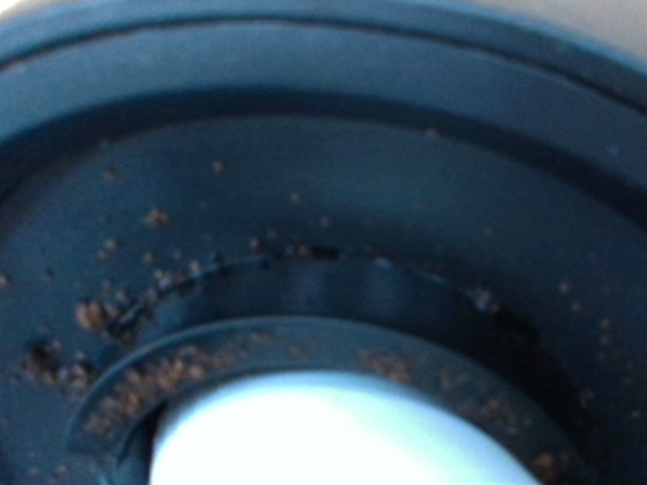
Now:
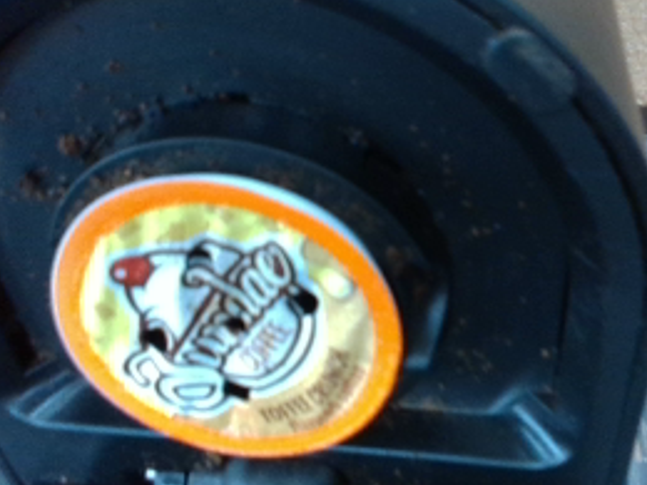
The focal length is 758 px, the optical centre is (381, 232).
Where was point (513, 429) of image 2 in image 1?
out of view
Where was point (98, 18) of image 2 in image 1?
[141, 159]
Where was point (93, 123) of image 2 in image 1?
[125, 287]
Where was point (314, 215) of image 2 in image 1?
[442, 419]
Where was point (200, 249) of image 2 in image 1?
moved
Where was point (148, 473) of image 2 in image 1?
out of view
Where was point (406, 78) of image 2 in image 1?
[568, 229]
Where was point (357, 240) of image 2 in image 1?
[496, 447]
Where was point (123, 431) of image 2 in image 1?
out of view
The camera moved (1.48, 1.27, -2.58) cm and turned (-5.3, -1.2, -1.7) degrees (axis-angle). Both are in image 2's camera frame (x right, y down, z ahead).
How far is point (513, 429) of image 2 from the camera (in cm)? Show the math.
Match in image 1: out of view, so can't triangulate
Depth: about 13.0 cm
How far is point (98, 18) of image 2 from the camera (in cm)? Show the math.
Match in image 1: (141, 159)
Lens distortion: small
With the camera's turn undone = (141, 159) rotated by (5.3, 1.2, 1.7) degrees = (159, 81)
Parallax in y = 81 - 18 = 63 px
Pixels from centre = 81 - 232 = -151 px
Depth = (focal length * move down - pixels from centre * move ahead) / parallax = (758 * 1.27 - (-151) * (-2.58)) / 63 = (962.66 - 389.58) / 63 = 573.08 / 63 = 9.1 cm
